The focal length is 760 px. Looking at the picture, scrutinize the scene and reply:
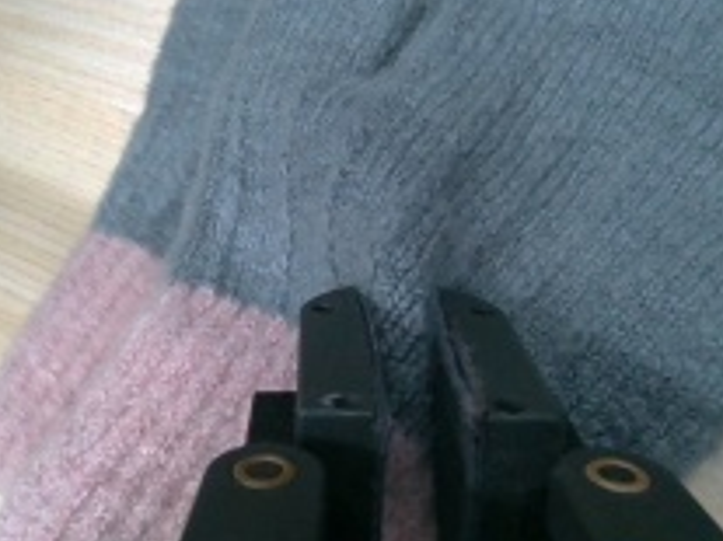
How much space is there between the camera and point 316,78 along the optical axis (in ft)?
0.352

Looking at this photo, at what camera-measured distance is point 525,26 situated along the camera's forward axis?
108 mm

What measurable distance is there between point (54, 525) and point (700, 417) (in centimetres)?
8.2

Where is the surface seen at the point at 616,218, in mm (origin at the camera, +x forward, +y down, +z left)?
(99, -7, -32)

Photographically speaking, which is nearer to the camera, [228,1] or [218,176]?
[218,176]

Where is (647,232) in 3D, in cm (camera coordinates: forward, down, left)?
(9.8, -0.5, -3.6)

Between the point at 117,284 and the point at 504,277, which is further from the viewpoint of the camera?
the point at 117,284

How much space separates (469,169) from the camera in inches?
4.00

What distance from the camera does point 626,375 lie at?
96mm

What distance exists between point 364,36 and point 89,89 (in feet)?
0.304

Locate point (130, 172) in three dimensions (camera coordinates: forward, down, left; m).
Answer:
(0.157, -0.020, 0.048)

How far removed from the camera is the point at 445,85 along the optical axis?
0.105 meters

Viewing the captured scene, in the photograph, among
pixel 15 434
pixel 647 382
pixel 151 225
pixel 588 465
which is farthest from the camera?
pixel 151 225

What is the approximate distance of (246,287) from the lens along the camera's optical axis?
0.334ft

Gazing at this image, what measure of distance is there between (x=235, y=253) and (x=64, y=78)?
0.325 feet

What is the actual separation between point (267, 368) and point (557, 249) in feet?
0.132

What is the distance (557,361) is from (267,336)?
0.037 m

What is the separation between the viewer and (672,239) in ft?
0.321

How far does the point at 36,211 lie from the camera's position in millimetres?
168

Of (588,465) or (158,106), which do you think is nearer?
(588,465)

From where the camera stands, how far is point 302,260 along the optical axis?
3.95 inches

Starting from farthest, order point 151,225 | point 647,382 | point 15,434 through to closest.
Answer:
1. point 151,225
2. point 15,434
3. point 647,382

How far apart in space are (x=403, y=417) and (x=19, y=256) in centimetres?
11.2
